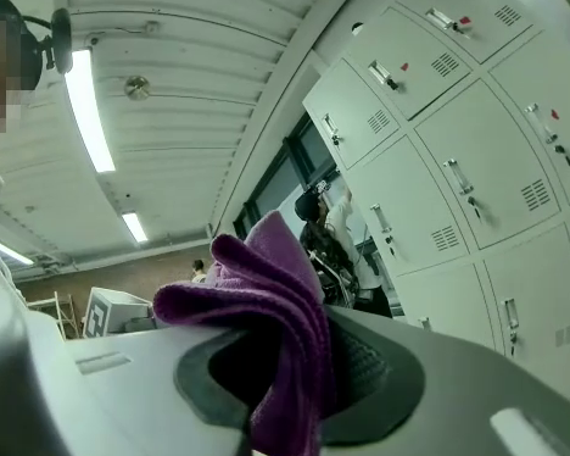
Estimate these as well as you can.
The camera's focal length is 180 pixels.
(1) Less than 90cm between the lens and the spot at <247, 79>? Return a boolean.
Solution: False
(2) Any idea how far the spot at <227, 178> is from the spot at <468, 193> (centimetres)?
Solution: 299.8cm
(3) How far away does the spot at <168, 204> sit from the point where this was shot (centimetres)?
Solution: 288.9cm
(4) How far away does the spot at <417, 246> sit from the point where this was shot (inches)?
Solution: 22.5in
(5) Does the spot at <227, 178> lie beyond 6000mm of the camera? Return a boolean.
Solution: False
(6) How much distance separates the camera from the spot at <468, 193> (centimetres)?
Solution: 40.4cm
